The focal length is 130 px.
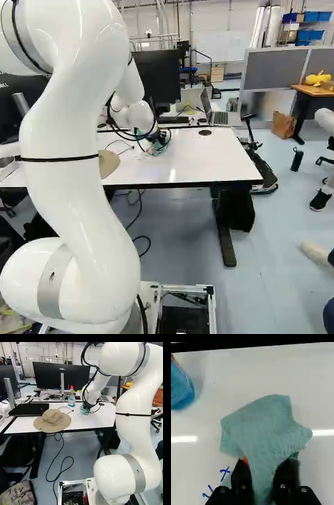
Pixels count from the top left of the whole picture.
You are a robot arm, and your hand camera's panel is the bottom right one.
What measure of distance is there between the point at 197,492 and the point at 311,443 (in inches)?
7.45

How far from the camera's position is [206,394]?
0.271 m

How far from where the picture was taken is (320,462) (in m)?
0.197

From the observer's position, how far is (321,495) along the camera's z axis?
0.177 m

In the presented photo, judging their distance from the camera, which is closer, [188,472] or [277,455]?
[277,455]

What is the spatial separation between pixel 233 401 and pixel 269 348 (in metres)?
0.156

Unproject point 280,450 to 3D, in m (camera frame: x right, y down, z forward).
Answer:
(0.028, 0.027, 0.131)

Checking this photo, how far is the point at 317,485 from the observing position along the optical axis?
0.183 m

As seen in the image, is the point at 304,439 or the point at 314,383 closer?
the point at 304,439

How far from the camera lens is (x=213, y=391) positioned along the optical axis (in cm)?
27.3

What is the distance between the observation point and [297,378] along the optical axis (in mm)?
271

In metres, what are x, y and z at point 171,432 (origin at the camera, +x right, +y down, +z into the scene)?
(-0.139, 0.016, 0.240)

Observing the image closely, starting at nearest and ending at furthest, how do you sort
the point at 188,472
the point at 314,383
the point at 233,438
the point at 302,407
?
the point at 233,438, the point at 188,472, the point at 302,407, the point at 314,383

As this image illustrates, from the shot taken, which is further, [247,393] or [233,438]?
[247,393]

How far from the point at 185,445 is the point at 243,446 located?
0.132 m

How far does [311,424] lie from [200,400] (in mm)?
210

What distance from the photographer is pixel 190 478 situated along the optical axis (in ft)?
0.665

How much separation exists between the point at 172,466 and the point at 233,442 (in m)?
0.125

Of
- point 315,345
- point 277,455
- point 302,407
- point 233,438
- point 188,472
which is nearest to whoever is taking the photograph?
point 277,455

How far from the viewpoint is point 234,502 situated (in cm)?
11.1

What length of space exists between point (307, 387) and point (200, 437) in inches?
8.55

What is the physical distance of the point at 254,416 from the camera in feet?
0.512

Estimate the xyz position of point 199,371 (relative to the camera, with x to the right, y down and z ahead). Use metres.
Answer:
(-0.111, -0.108, 0.299)
